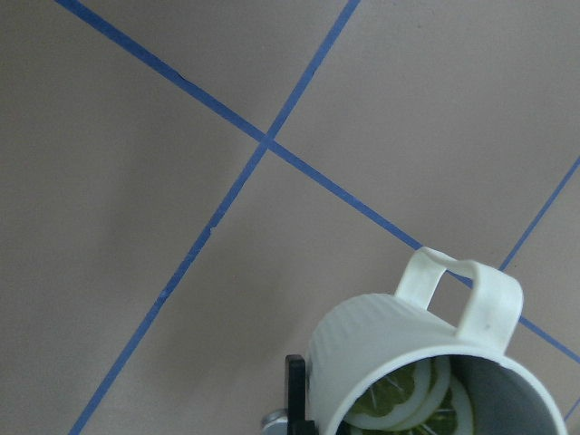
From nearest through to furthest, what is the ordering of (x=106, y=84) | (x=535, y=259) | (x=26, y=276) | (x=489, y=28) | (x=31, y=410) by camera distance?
1. (x=106, y=84)
2. (x=26, y=276)
3. (x=31, y=410)
4. (x=489, y=28)
5. (x=535, y=259)

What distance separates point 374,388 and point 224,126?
0.899 ft

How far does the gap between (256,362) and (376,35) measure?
376mm

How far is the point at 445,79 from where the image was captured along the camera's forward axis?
1.510 ft

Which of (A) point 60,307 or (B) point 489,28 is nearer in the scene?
(A) point 60,307

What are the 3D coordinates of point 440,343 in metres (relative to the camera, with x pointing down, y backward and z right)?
(0.048, -0.163, 0.058)

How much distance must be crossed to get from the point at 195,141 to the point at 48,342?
234 millimetres

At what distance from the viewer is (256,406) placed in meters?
0.511

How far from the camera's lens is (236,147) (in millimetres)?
401

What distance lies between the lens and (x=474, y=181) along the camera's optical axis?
1.714 feet

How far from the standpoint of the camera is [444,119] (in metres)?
0.477

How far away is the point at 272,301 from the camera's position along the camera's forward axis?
47.2 centimetres

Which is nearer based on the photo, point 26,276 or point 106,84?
point 106,84

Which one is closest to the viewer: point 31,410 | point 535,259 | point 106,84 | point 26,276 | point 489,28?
point 106,84

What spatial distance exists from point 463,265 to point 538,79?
1.370 feet

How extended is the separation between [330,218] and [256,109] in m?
0.145

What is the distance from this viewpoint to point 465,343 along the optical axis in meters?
0.167

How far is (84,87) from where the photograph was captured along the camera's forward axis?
13.39 inches

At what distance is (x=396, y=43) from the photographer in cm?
42.6

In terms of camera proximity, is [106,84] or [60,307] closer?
[106,84]

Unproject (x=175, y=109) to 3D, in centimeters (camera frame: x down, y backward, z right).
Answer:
(-9.7, -37.0, -10.1)

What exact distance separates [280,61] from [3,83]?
0.226 metres

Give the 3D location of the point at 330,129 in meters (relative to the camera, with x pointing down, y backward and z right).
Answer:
(-0.093, -0.430, 0.041)
